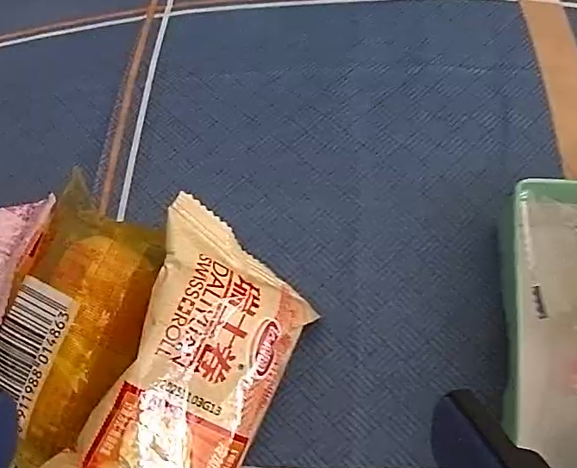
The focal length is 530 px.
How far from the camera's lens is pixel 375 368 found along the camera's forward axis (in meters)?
0.182

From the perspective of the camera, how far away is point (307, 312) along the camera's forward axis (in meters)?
0.184

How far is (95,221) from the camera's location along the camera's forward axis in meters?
0.169

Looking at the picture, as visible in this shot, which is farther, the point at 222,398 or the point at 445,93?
the point at 445,93

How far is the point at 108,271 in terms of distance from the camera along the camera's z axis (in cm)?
16.1

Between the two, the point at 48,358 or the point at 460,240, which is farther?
the point at 460,240

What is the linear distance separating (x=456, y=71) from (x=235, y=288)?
0.494ft

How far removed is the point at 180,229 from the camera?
0.162 meters

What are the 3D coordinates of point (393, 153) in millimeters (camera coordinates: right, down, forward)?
(44, -33, 217)

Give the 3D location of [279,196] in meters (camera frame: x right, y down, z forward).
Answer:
(-0.004, -0.015, 0.214)

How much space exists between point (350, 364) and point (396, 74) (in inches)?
5.20

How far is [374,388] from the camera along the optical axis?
0.179 m

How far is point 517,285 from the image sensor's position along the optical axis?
0.524ft

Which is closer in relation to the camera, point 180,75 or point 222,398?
point 222,398

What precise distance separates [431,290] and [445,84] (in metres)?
0.098

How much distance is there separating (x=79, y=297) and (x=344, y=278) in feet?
0.313

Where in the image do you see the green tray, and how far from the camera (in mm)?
(513, 288), 163 mm

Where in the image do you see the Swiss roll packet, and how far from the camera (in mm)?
(203, 365), 151 mm

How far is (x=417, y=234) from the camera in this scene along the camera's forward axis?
0.201m
